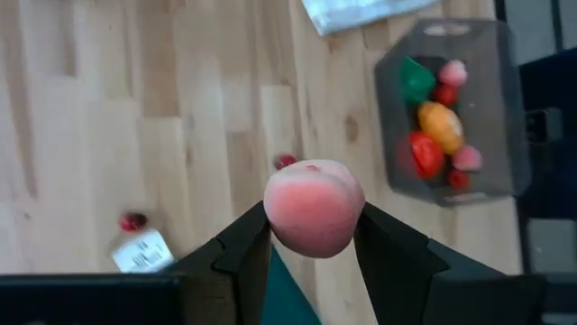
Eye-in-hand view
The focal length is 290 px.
Looking at this photo, what's the depth of the spot at pixel (400, 157)?
1. 33 cm
2. 24 cm
1.
Tell me the distance from the viewpoint to the spot at pixel (292, 218).
1. 17 cm
2. 8 cm
2.
Let me know the depth of the spot at pixel (270, 16).
1. 23 cm
2. 50 cm
3. 34 cm
4. 74 cm
3.
Along the viewing direction, how far away is the spot at pixel (361, 77)?
1. 65 cm
2. 116 cm
3. 207 cm
4. 37 cm
4.
How far would I have to move to get from the spot at pixel (358, 48) to the spot at pixel (292, 218) in a straight line?
1. 101 cm
2. 70 cm
3. 34 cm
4. 49 cm
3.
Find the distance between the spot at pixel (358, 48) and the camera.
1. 37 cm
2. 55 cm
3. 83 cm
4. 125 cm
1.
Please report the distance between the lens and the spot at pixel (224, 113).
1. 14 cm
2. 32 cm
3. 9 cm
4. 21 cm
2.
